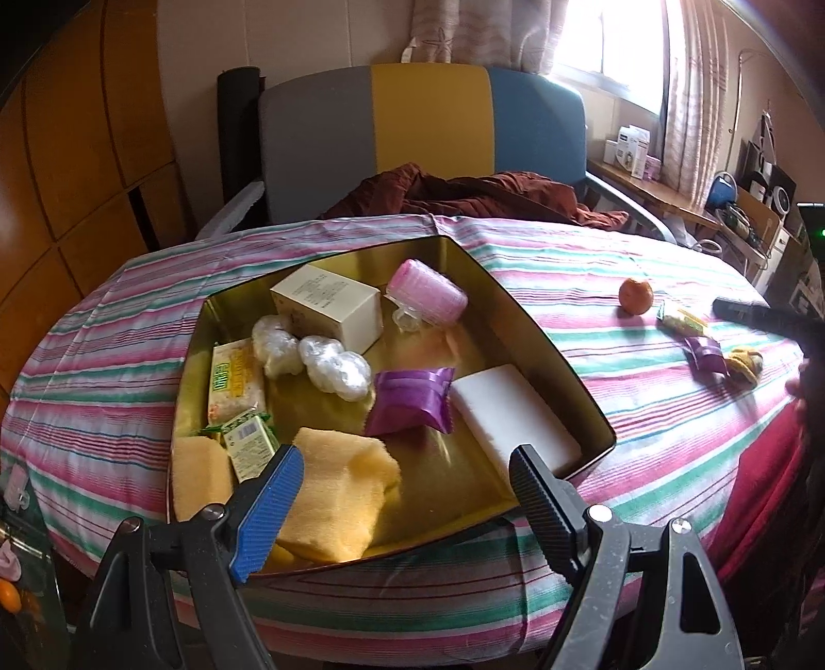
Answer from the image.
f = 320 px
**If the arm reached for the image centre instead of the gold tin seen at 542,340, which way would it be off from the gold tin seen at 542,340, right or left? Format: JSON**
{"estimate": "left"}

**In top-left-origin pixel coordinates, would checking whether the y of the white block seen at 510,417 is below the y of the pink roller seen at 428,290 numerically return true? Format: JSON**
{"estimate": "no"}

**To reach the gold tin seen at 542,340 from the image centre, should the gripper move away from or towards the image's left edge? Format: JSON**
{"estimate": "away from"}

